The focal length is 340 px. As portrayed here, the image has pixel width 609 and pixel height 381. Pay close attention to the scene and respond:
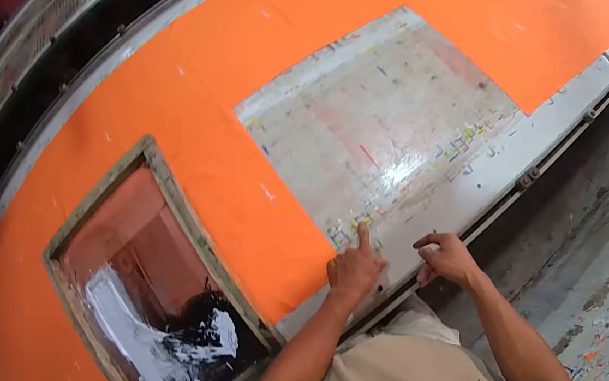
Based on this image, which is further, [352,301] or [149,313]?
[149,313]

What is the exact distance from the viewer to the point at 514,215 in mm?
1462

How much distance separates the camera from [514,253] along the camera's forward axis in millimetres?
1251

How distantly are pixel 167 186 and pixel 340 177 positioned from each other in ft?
1.22

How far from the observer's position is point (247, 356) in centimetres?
64.4

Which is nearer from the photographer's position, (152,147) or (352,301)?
(352,301)

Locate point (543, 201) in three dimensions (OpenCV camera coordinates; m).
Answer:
(1.193, 0.037, 1.385)

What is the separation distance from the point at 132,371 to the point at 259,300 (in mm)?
404

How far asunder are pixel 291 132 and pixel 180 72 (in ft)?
1.41

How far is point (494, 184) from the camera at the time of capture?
2.164 ft

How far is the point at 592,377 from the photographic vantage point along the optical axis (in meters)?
0.44

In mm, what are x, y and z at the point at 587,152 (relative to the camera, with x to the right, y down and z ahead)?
(1493, -249, 1323)

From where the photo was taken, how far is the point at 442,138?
28.22 inches

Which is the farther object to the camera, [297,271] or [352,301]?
[297,271]

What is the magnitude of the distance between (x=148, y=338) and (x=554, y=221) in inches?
66.24

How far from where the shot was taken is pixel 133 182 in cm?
70.3

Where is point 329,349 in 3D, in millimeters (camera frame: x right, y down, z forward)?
(30, 243, 476)

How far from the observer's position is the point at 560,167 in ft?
4.56

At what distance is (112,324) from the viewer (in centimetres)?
67.8

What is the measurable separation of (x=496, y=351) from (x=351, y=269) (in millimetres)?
285

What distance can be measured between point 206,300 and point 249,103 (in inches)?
18.57
